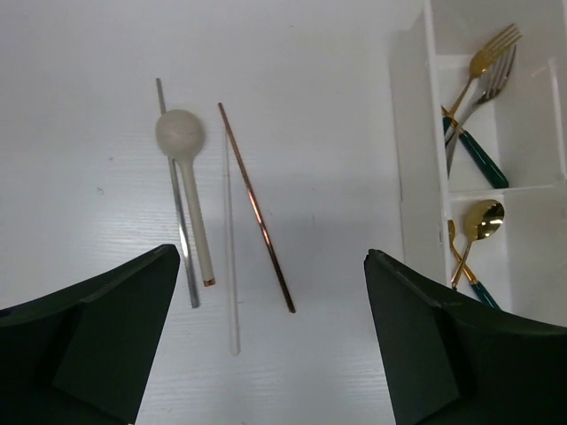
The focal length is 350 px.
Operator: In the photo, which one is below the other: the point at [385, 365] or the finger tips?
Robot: The point at [385, 365] appears below the finger tips in the photo.
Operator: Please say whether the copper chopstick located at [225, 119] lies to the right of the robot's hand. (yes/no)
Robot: No.
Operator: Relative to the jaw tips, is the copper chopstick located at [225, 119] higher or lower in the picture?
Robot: The copper chopstick located at [225, 119] is higher in the picture.
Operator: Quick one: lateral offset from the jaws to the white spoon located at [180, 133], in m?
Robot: The lateral move that lines the hand up with the white spoon located at [180, 133] is 0.093 m to the left.
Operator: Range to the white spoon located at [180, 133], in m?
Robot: From the lens, the white spoon located at [180, 133] is about 0.327 m away.
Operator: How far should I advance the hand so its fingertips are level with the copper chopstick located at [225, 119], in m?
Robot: Counting only the direction the gripper points, the copper chopstick located at [225, 119] is ahead of the jaw tips by 0.220 m.
